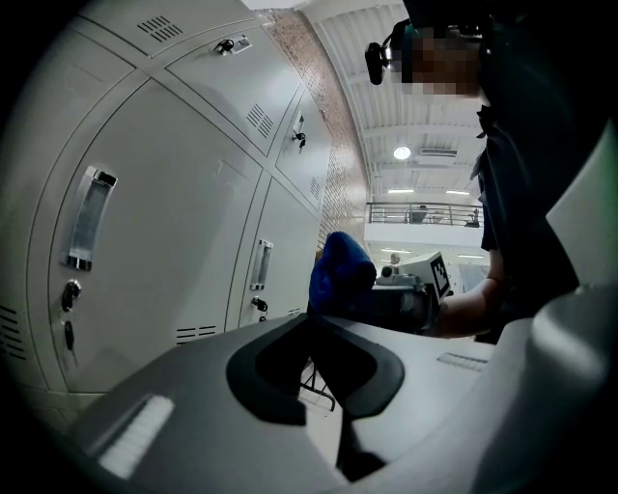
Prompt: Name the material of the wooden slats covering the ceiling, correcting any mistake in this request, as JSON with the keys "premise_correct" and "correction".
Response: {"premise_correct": false, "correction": "The ceiling has no visible wooden slats; it is white with ridged panels and beams."}

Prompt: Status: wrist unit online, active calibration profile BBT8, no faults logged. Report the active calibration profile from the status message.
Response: BBT8

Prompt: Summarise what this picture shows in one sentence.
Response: A fisheye view past a grey gripper shows a row of pale lockers on the left, a soft blue item in the middle, and a person in dark clothing on the right inside a high-ceilinged building.

Prompt: Which is more close to camera, point (243, 234) or point (438, 179)? Format: JSON
Response: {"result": "point (243, 234)"}

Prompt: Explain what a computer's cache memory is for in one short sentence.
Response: It keeps frequently used data close to the processor so it can be accessed faster.

Prompt: Would you say point (248, 199) is behind the cloth seen at (340, 275), depth-wise, from the camera's view? Format: JSON
Response: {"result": true}

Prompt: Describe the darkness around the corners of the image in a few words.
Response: Heavy black fisheye vignetting

